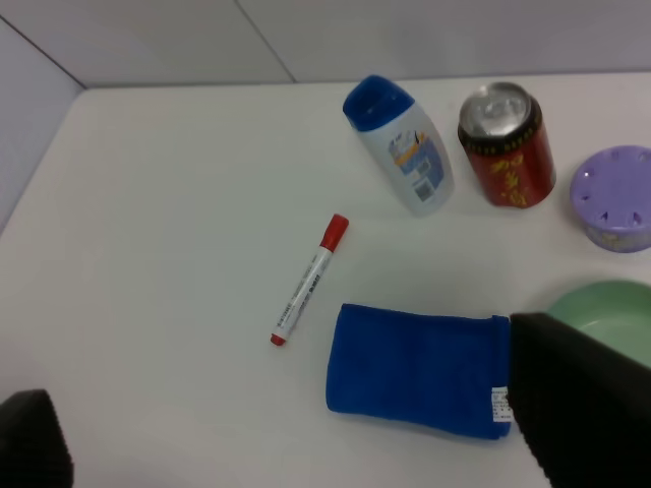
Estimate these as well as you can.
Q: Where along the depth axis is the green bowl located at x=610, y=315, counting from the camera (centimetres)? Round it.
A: 51
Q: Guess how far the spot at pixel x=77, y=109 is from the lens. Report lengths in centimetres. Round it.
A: 113
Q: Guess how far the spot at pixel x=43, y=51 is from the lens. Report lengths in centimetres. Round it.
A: 99
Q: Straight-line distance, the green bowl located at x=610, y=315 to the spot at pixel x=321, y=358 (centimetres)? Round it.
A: 27
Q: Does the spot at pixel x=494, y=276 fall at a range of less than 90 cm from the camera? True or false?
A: True
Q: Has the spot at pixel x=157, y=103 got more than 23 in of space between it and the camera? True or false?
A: True
